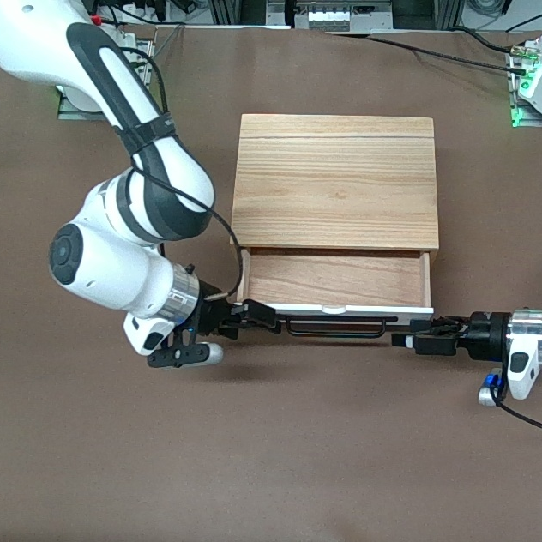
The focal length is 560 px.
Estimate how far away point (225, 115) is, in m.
1.268
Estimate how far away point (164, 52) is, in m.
1.322
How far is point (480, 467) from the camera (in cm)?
102.0
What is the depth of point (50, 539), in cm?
97.7
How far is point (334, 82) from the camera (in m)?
1.286
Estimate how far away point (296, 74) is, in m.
1.290
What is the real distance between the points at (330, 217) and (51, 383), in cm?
62.2
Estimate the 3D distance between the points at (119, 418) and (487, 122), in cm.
99.9
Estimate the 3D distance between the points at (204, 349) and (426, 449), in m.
0.495
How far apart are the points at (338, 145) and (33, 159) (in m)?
0.712
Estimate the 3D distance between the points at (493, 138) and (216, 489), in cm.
93.8
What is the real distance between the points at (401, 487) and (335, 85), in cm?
88.7
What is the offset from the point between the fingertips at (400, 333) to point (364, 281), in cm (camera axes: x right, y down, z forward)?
-5.1, -8.8, 9.3
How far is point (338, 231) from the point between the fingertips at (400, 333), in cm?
19.8
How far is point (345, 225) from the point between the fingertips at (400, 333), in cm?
20.2
